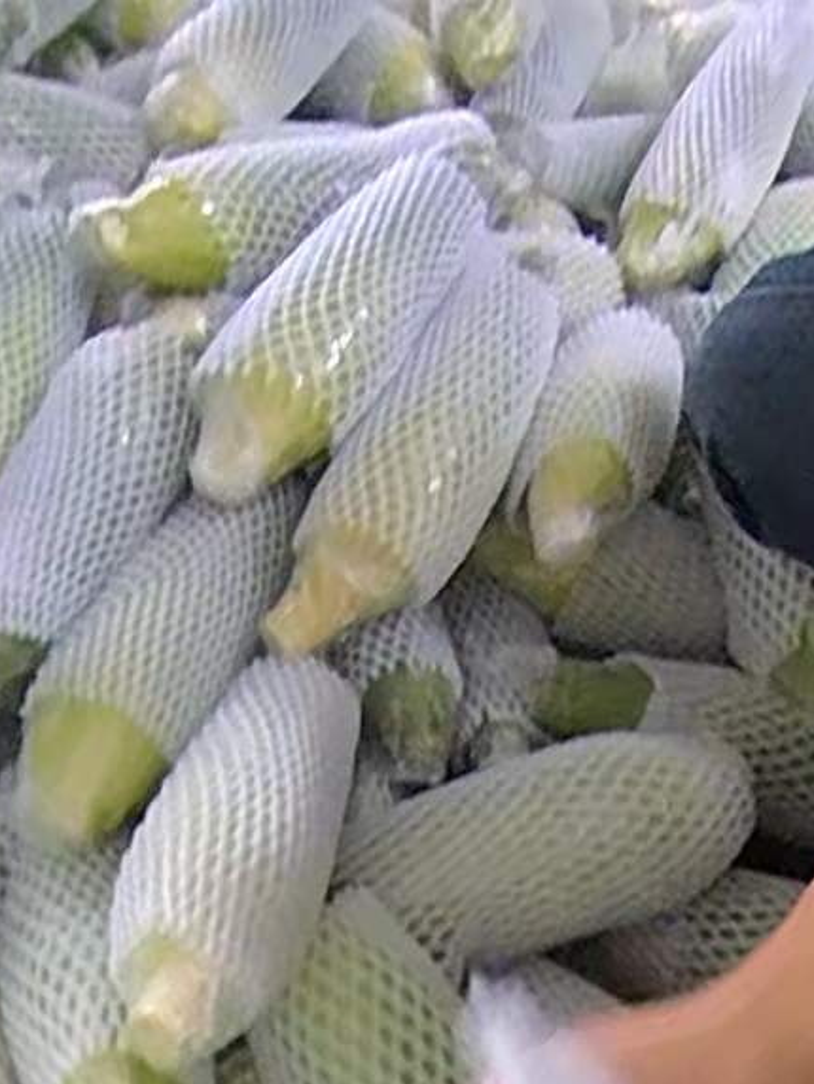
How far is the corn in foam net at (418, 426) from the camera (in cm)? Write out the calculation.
Edges: (506, 247), (278, 653)
True span ≈ 21.4 cm
Span in the image = √((506 - 278)² + (653 - 247)²) = 466 px
Focal length ≈ 1250 px
Depth = focal length × true span / span in the image = 1250 × 21.4 / 466 = 57.4 cm
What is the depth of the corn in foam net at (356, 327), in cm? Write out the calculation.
Edges: (454, 165), (196, 492)
True span ≈ 19.3 cm
Span in the image = √((454 - 196)² + (492 - 165)²) = 417 px
Depth = focal length × true span / span in the image = 1250 × 19.3 / 417 = 57.9 cm
